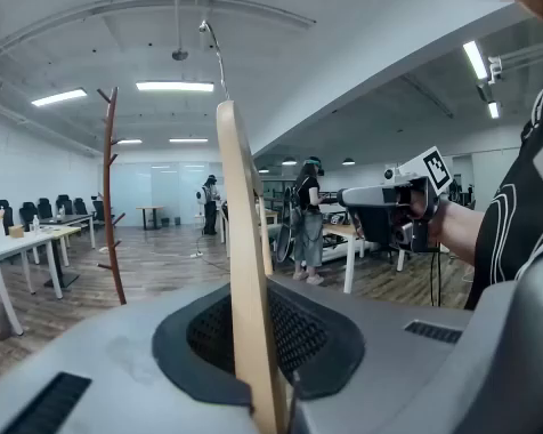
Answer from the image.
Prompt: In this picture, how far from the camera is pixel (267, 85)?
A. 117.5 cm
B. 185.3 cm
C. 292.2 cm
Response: C. 292.2 cm

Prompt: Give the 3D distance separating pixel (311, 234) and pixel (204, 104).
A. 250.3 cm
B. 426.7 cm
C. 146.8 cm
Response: B. 426.7 cm

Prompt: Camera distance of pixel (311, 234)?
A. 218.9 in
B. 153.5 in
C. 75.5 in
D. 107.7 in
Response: C. 75.5 in

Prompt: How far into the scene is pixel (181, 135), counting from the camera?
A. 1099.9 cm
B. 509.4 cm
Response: B. 509.4 cm

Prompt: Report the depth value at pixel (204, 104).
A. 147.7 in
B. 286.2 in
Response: A. 147.7 in

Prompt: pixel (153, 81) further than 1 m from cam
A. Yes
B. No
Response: A. Yes

